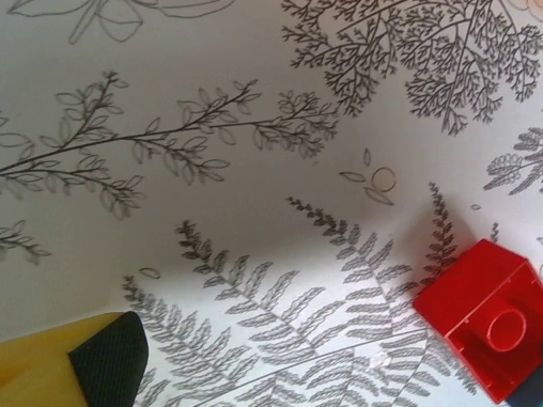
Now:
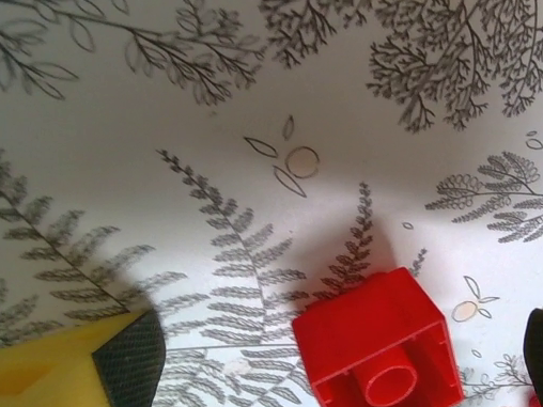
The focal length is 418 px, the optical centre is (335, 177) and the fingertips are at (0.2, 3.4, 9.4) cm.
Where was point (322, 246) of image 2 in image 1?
[416, 240]
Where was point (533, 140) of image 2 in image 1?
out of view
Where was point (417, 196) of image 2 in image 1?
[474, 181]
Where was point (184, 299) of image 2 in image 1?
[328, 308]
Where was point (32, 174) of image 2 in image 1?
[213, 237]
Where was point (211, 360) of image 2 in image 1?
[359, 357]
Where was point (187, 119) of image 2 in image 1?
[299, 171]
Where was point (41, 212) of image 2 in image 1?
[222, 262]
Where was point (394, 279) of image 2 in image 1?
[479, 248]
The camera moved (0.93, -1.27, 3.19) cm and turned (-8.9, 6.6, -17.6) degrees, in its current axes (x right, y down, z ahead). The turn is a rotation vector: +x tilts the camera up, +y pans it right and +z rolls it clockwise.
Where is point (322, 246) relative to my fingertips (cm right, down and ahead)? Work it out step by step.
Same point in image 1: (416, 240)
Lens distortion: small
Corrected for the turn = (416, 240) rotated by (8.9, -6.6, 17.6) degrees = (354, 189)
Disparity in y = 189 - 246 = -57 px
Pixels from centre = 189 - 177 = 12 px
Depth = (focal length * move down - pixels from centre * move ahead) / disparity = (418 * (-1.27) - 12 * 3.19) / (-57) = (-530.86 - 38.28) / (-57) = -569.14 / (-57) = 10.0 cm
Right of the camera = (x - centre x) * depth / focal length = (322 - 335) * 10.0 / 418 = -0.3 cm
Down from the camera = (y - centre y) * depth / focal length = (246 - 177) * 10.0 / 418 = 1.7 cm
From the fingertips = (right, down, depth) - fingertips = (-0.3, 1.7, 10.0) - (0.2, 3.4, 9.4) = (-0.5, -1.7, 0.6) cm
Is that point where the fingertips would close? maybe
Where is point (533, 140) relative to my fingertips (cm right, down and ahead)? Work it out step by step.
Same point in image 1: out of view, so can't triangulate
Estimated depth ~ 10.7 cm
Right of the camera = (x - centre x) * depth / focal length = (533 - 335) * 10.7 / 418 = 5.1 cm
Down from the camera = (y - centre y) * depth / focal length = (140 - 177) * 10.7 / 418 = -0.9 cm
From the fingertips = (right, down, depth) - fingertips = (5.1, -0.9, 10.7) - (0.2, 3.4, 9.4) = (4.9, -4.3, 1.3) cm
Is that point where the fingertips would close? no
